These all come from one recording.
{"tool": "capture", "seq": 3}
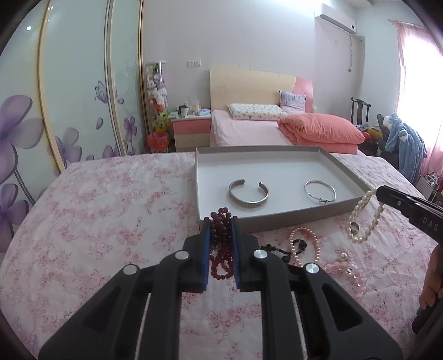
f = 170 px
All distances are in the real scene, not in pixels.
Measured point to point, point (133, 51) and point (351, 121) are 3.05 m apart.
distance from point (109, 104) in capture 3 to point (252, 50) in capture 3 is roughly 1.79 m
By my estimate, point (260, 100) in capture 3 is 2.01 m from the camera.
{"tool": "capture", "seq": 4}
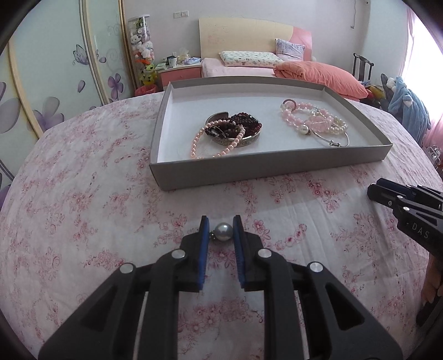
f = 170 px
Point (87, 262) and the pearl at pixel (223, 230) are 0.12 m apart.
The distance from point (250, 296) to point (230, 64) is 1.76 m.
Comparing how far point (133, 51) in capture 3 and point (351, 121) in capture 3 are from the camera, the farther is point (351, 121) in capture 3.
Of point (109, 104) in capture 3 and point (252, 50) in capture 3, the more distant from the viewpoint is point (252, 50) in capture 3.
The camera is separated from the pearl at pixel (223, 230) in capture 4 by 0.12 m.
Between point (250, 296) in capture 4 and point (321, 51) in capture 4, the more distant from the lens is point (321, 51) in capture 4.
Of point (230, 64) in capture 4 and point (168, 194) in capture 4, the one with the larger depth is point (230, 64) in capture 4.
